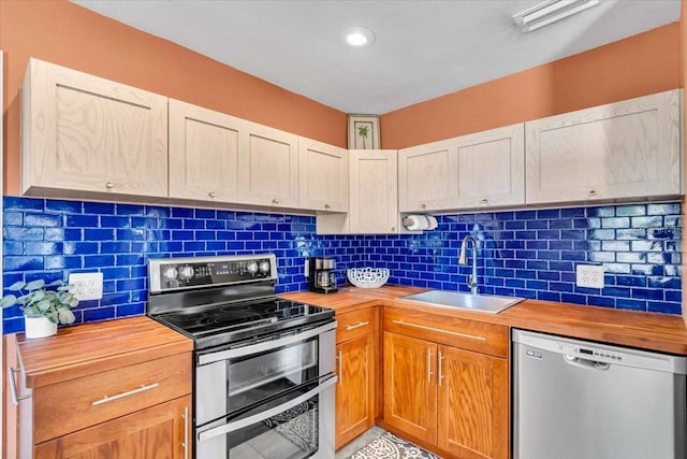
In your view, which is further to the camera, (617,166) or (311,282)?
(311,282)

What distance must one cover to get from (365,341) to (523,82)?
1994mm

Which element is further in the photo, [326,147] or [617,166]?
[326,147]

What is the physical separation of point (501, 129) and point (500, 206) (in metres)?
0.47

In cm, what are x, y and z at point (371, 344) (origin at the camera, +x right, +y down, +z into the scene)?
(19, 75, 229)

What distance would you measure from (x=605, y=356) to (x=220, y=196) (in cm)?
198

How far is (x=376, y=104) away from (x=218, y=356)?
227 centimetres

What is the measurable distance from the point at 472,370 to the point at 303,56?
2.06 m

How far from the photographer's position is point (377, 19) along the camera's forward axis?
178 cm

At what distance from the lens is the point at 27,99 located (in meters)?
1.36

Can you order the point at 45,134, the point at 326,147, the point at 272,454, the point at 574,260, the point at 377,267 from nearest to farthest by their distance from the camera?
the point at 45,134
the point at 272,454
the point at 574,260
the point at 326,147
the point at 377,267

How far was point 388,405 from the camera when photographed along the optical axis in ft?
7.52

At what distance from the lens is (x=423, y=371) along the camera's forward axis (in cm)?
211

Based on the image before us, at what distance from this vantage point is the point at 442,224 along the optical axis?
2.72 m

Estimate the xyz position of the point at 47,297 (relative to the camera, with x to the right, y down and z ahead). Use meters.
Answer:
(-1.19, 0.27, 1.40)

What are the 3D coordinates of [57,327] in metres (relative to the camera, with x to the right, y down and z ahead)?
(-1.24, 0.42, 1.52)

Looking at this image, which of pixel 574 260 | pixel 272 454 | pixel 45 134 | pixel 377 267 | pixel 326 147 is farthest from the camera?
pixel 377 267

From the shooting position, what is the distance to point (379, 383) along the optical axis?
234 cm

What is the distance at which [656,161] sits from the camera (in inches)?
65.4

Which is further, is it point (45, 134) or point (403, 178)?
point (403, 178)

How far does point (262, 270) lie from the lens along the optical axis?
7.61 ft

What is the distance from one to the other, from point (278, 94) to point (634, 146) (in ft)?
7.01

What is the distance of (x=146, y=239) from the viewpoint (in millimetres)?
1868
